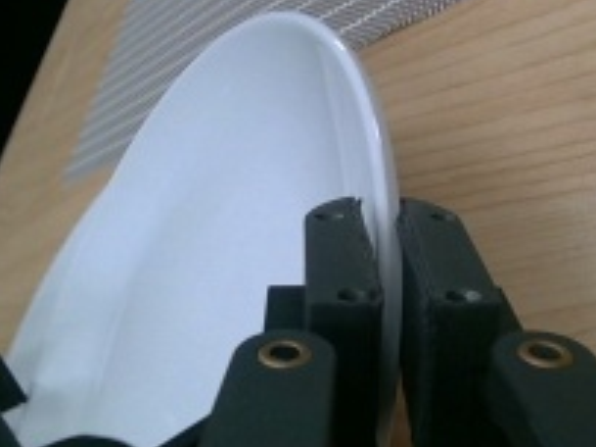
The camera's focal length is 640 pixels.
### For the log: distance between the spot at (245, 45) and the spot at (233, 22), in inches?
Straight line: 5.1 in.

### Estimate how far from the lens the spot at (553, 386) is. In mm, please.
I'd estimate 62 mm.

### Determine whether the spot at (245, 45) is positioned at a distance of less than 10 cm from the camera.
No.

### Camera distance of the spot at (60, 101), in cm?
Estimated at 48.8 cm.

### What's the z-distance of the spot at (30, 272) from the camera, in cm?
Estimated at 38.1 cm.

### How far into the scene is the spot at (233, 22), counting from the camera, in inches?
Close to 12.1 in.

